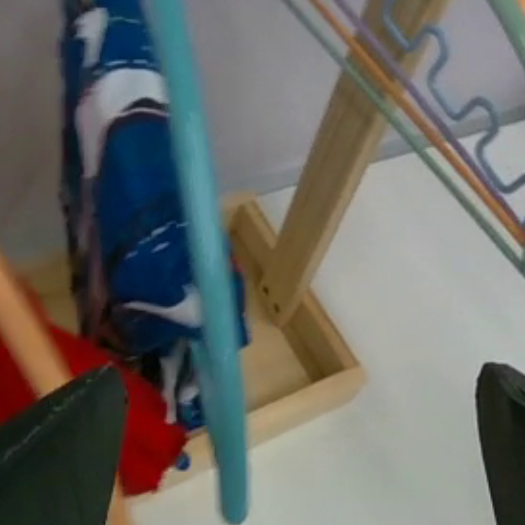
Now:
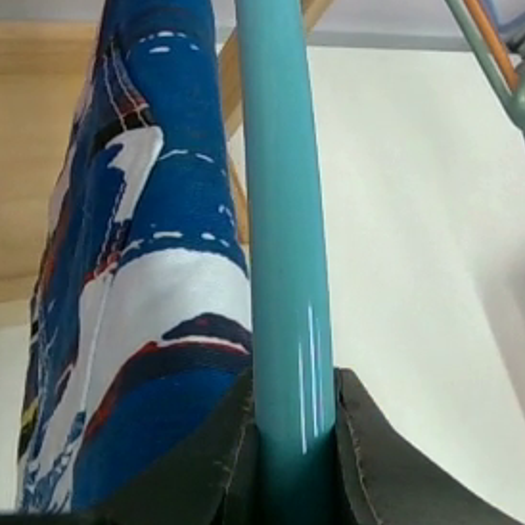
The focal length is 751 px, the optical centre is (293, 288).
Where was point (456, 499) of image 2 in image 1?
on the gripper
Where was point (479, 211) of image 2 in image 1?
out of view
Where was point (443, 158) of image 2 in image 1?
hidden
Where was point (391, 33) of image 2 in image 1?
hidden
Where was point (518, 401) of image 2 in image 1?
out of view
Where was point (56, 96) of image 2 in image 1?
hidden
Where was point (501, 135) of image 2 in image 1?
out of view
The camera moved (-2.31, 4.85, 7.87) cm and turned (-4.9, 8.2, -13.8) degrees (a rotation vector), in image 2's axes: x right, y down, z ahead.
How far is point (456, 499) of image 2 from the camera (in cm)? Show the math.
In image 1: it moves with the camera, so can't triangulate
Estimated depth ≈ 8.3 cm
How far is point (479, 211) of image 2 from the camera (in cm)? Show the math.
In image 1: out of view, so can't triangulate
Estimated depth ≈ 82.3 cm
